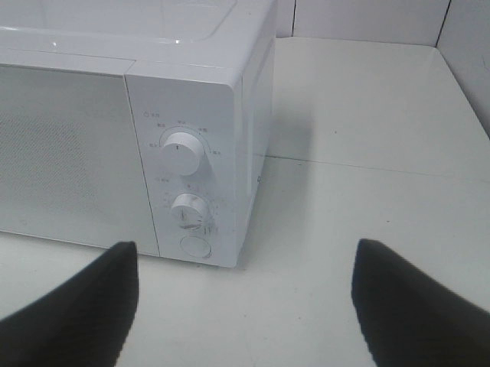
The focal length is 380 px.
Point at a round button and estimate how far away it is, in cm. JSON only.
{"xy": [182, 151], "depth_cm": 32.7}
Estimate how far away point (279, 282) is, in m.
0.45
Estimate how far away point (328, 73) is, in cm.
89.5
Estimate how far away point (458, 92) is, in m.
0.83
